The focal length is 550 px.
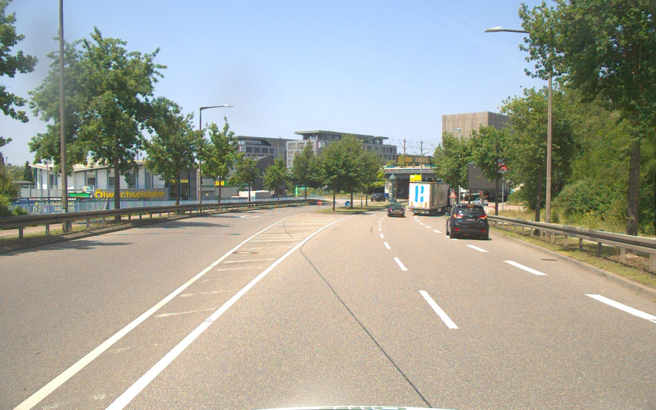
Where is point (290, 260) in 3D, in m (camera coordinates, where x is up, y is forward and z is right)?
(-1.48, 14.57, -1.14)

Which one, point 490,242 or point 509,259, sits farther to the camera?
point 490,242

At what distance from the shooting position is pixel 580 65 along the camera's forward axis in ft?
45.9

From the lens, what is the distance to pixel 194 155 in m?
41.7

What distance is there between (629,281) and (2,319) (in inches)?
420

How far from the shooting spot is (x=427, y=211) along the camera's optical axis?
6619 cm

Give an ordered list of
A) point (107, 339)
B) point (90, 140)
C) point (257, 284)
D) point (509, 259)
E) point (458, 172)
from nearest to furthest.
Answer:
1. point (107, 339)
2. point (257, 284)
3. point (509, 259)
4. point (90, 140)
5. point (458, 172)

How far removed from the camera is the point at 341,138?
76.3 m

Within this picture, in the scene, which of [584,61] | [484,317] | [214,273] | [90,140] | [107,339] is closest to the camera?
[107,339]

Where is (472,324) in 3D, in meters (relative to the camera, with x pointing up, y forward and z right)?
(-1.51, 7.15, 1.80)

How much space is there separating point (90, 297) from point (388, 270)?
6.55 metres

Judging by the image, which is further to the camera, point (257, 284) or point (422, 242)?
point (422, 242)

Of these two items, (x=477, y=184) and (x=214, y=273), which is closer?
(x=214, y=273)

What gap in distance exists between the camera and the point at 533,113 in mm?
25996

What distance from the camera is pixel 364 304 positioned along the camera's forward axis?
8.36 meters

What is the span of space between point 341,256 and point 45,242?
915 cm

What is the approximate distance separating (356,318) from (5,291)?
595 centimetres

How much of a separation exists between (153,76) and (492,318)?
25.3m

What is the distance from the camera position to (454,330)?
6712 millimetres

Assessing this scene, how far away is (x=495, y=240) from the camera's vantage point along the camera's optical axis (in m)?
25.0

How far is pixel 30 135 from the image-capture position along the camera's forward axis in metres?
26.4

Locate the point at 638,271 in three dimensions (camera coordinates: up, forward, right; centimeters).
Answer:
(-140, 1168, 647)

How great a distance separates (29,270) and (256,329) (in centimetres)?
714
